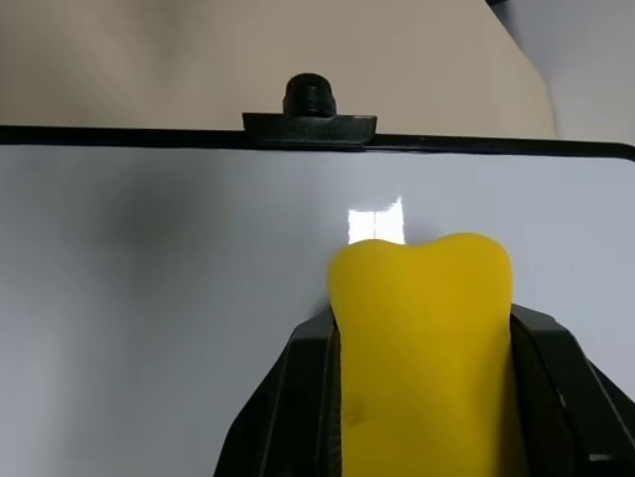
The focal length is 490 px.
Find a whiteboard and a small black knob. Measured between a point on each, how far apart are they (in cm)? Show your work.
Whiteboard: at (150, 276), depth ≈ 10.3 cm
Small black knob: at (310, 96), depth ≈ 11.8 cm
Gap in the image plane ≈ 5.4 cm
Depth gap = 11.8 - 10.3 = 1.5 cm
Distance = √(gap in the image plane² + depth gap²) = √(5.4² + 1.5²) = 5.6 cm
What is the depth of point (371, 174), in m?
0.12
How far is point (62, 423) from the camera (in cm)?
9.2
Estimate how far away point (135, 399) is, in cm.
9.5
